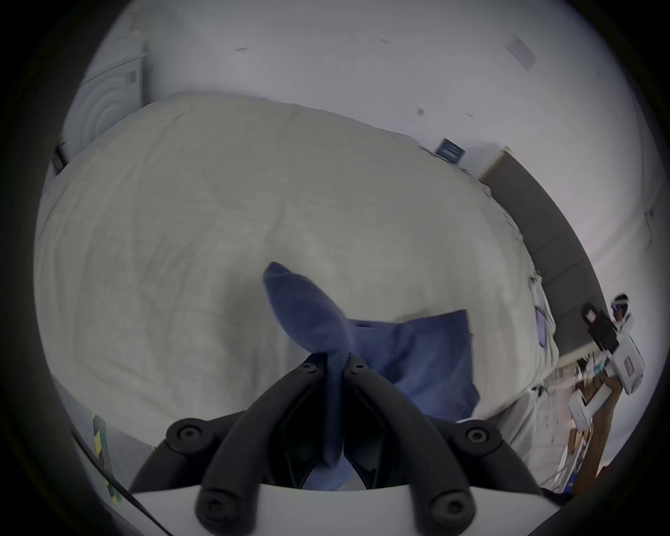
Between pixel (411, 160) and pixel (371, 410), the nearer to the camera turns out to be pixel (371, 410).
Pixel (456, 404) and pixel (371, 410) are thirty centimetres apart.
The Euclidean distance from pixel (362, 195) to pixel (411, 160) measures forty-four centimetres.
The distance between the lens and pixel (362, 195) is forty-two centimetres.
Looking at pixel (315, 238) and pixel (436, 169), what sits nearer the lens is pixel (315, 238).
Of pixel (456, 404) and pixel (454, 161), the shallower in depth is pixel (456, 404).
